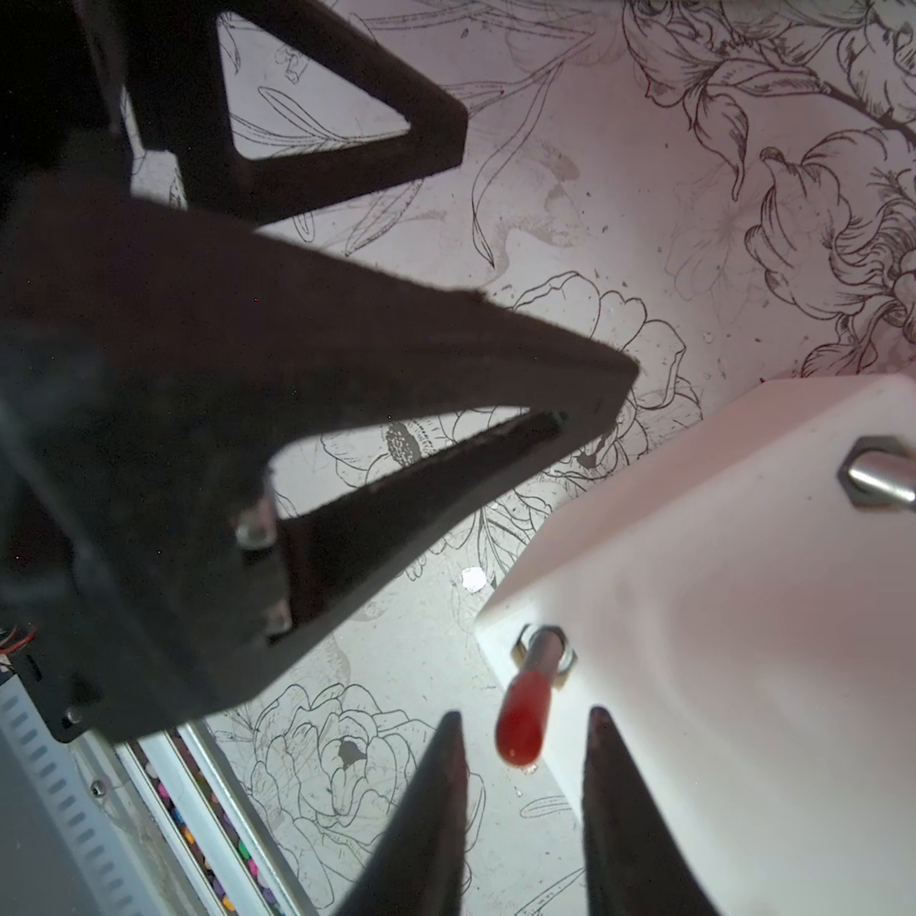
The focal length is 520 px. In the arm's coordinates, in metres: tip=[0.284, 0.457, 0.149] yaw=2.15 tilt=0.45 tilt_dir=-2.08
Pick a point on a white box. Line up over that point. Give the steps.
White box: at (792, 674)
Where the gripper would land: (523, 743)
Error right in the picture ~ 0.052 m
Error up in the picture ~ 0.007 m
Picture right, in the arm's axes = (cos(yaw), sin(yaw)) = (cos(2.15), sin(2.15)) = (-0.547, 0.837)
Picture up, in the arm's axes = (-sin(yaw), cos(yaw)) = (-0.837, -0.547)
Move = error right * picture right + error up * picture up = 0.052 * (-0.547, 0.837) + 0.007 * (-0.837, -0.547) = (-0.034, 0.040) m
Target = tip + move = (0.284, 0.457) + (-0.034, 0.040) = (0.250, 0.497) m
Length of the move = sqrt((-0.034)**2 + 0.040**2) = 0.052 m
Lined up before the move (within 0.02 m)? 0.052 >= 0.02, so no
